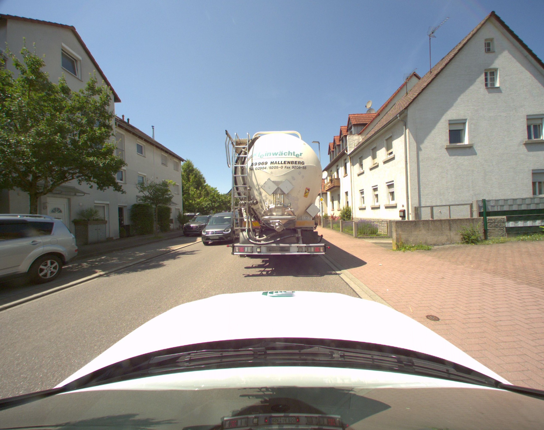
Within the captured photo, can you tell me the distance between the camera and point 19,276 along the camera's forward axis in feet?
15.1

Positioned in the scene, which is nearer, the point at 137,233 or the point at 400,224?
the point at 400,224

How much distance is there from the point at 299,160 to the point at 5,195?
12.4m

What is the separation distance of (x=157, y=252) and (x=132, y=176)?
10912mm

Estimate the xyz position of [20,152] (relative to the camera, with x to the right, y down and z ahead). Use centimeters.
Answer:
(-736, -176, 588)

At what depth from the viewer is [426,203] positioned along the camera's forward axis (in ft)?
36.0

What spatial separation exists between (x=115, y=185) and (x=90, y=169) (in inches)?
39.7

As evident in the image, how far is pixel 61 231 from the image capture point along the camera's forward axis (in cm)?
560

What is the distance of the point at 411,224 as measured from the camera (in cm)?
742

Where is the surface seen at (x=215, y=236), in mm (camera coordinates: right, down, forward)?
(-3398, 1274, 11374)

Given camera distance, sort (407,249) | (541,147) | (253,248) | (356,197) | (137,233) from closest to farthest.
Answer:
(253,248) → (407,249) → (541,147) → (137,233) → (356,197)

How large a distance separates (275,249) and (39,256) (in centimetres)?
569

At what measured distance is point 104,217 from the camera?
43.3ft

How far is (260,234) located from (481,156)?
511 inches

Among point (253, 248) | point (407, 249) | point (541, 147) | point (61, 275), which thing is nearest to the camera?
point (253, 248)

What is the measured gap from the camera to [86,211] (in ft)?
38.3

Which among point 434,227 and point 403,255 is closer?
point 403,255

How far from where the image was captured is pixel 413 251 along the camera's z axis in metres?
6.82

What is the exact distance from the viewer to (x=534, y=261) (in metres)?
4.72

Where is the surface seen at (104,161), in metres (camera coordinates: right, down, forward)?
(-6.02, -1.82, 7.15)

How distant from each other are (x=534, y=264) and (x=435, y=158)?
808cm

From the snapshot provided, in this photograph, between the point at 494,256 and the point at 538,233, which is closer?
the point at 494,256

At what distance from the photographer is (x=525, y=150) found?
10683 mm
